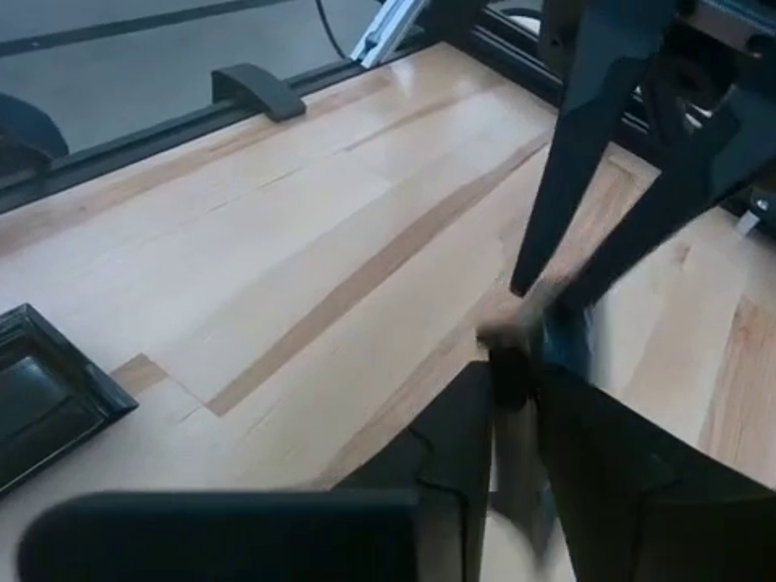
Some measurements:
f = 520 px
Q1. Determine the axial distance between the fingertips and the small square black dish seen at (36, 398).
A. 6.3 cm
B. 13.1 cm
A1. A

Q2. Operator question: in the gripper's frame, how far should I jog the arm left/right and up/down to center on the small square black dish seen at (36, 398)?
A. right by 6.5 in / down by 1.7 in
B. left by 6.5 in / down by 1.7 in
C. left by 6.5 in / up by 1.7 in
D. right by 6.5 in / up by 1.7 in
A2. B

